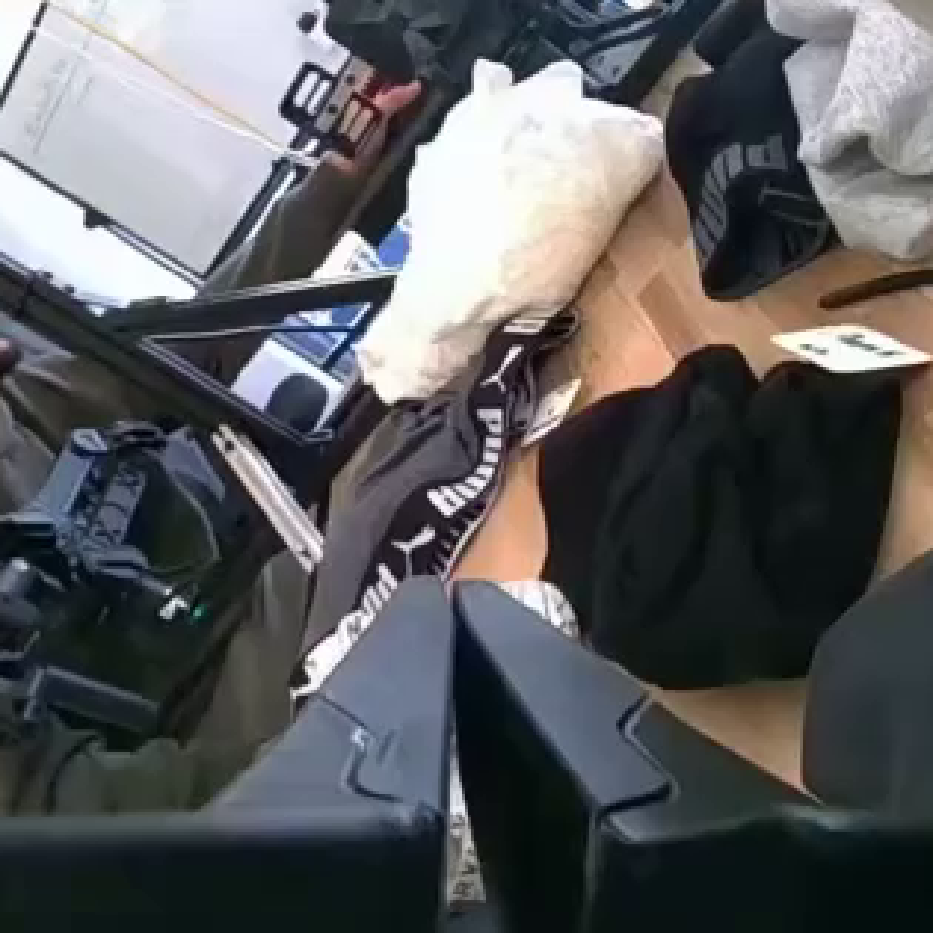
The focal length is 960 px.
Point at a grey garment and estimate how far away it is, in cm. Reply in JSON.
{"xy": [898, 108], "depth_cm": 31.4}
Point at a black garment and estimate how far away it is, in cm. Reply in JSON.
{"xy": [715, 475], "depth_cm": 31.7}
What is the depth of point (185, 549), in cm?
99.3
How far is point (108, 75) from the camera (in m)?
2.884
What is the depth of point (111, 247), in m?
3.197
